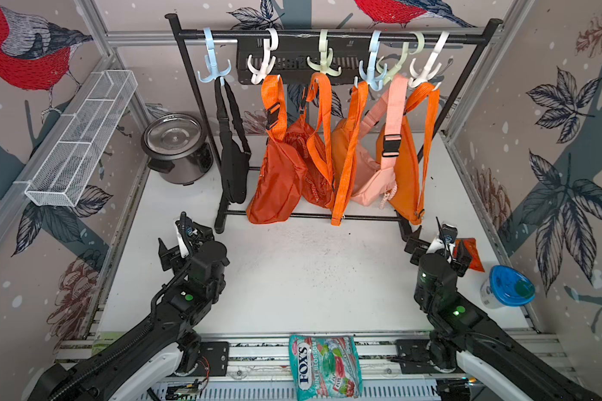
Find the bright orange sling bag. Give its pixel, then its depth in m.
(408, 193), 0.899 m
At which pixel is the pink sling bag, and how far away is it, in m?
(376, 185), 0.859 m
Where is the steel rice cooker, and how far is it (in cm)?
(179, 139), 102.2 cm
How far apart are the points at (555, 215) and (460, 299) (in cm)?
35.2
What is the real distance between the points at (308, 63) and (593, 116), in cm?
60.3
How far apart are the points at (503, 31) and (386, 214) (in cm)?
64.6
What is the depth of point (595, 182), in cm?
64.9
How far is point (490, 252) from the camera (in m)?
0.920
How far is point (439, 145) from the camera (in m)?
1.205
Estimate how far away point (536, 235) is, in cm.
82.7
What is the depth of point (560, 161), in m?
0.736
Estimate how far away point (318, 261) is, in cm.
90.3
